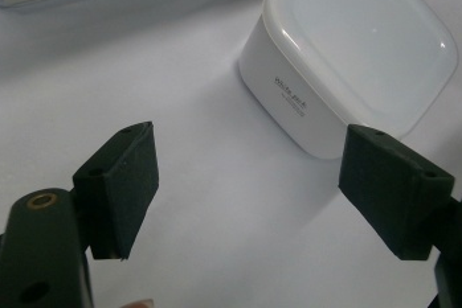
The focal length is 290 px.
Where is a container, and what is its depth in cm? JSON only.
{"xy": [350, 57], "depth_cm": 16.0}
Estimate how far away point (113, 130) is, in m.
0.170
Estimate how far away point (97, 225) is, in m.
0.075
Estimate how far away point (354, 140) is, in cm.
9.9
